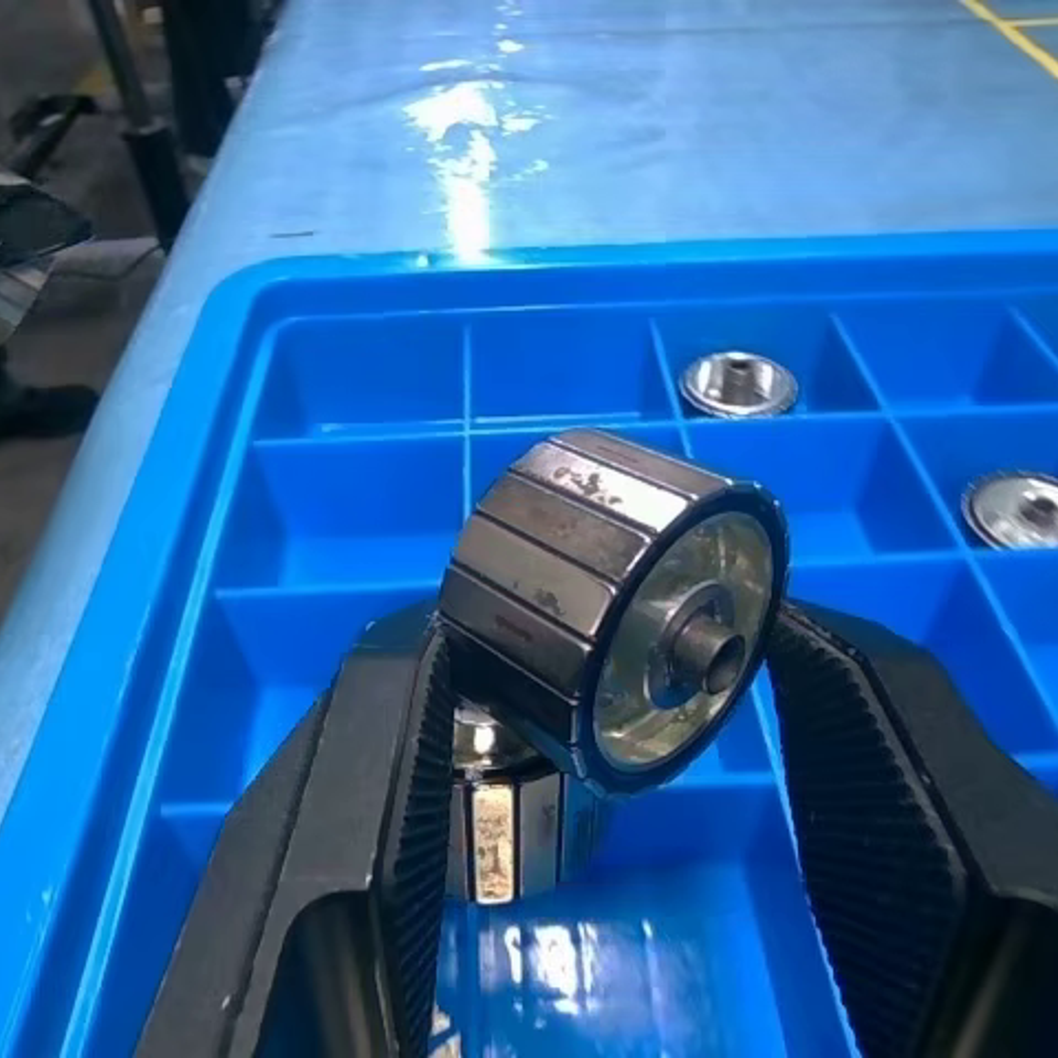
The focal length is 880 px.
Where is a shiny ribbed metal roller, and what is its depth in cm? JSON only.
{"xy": [616, 611], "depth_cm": 8.2}
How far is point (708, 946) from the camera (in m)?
0.163
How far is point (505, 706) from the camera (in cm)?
9.1
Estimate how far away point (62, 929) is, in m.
0.116
